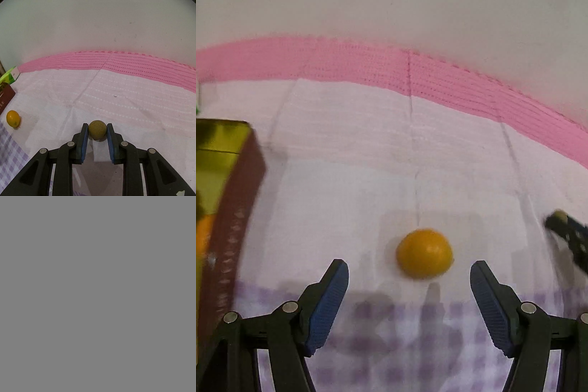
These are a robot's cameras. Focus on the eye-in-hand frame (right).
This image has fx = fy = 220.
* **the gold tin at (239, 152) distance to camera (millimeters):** 120
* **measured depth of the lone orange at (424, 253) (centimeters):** 15
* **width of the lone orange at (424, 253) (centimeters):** 4
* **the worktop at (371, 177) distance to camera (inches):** 8
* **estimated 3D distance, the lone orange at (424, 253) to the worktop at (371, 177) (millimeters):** 89
